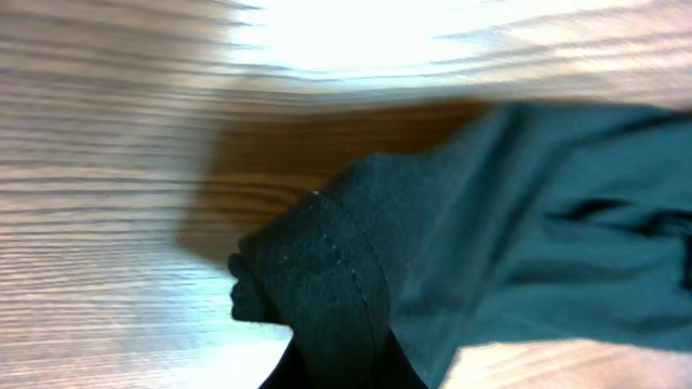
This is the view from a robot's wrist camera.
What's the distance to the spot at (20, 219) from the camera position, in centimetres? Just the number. 15.8
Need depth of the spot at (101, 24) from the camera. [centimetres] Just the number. 13.5
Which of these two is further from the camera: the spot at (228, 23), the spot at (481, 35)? spot at (481, 35)
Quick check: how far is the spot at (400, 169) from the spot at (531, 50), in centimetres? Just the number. 9.6
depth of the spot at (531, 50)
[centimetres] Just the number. 18.4
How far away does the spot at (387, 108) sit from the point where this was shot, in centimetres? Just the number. 17.9
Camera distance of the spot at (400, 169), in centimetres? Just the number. 17.6
